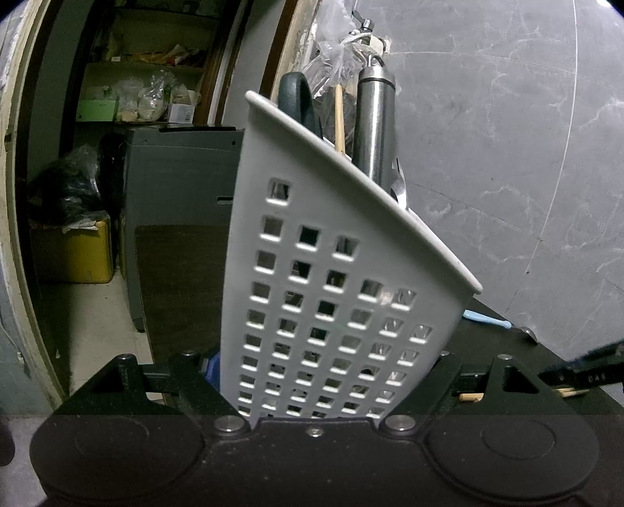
Q1. Any idea how far the grey marble wall at (507, 156) is from the grey cabinet at (179, 187)? Tell me briefly.
A1. roughly 102.8 cm

Q2. Quick sanity check: the grey cabinet at (179, 187) more than 40 cm out from the camera? Return a boolean.
A2. true

Q3. Which one's nearer, the white perforated utensil caddy at (331, 312) or pixel (424, 147)? Tell me briefly.
A3. The white perforated utensil caddy at (331, 312) is closer.

Q4. Ranking the grey marble wall at (507, 156) and the yellow box at (74, 249) by distance from the camera, which comes out farther? Tell me briefly.
A4. The yellow box is further.

Q5. How far off is pixel (75, 319) from whoever took this picture? Tell me briefly.
A5. Roughly 99.9 cm from the viewpoint.

